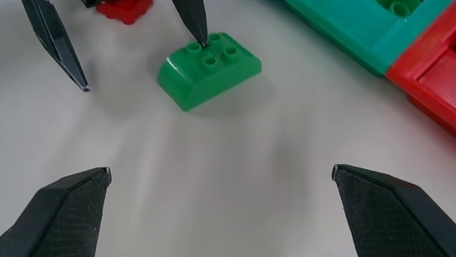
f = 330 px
Query: length the green block at (194,74) please
(in meters)
Result: 0.058
Query: If I'm looking through this camera, how far away is the red block at (125,9)? (in meters)
Result: 0.231
Query: In the real world, how wide is the green block at (194,74)? (in meters)
Result: 0.036
